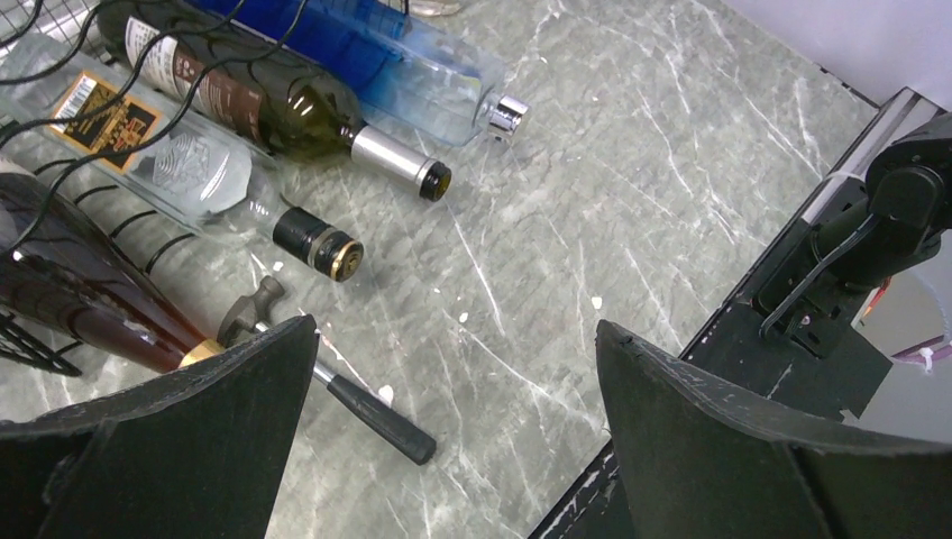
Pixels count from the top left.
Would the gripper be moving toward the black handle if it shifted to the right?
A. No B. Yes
A
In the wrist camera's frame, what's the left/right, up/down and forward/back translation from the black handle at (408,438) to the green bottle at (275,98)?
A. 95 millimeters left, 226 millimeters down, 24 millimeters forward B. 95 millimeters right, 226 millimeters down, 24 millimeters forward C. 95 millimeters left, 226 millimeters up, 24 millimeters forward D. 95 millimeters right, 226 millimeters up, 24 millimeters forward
C
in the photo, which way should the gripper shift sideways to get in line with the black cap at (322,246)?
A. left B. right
A
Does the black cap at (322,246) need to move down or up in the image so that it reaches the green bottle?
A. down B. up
B
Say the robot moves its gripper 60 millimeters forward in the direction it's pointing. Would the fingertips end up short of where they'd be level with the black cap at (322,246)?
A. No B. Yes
B
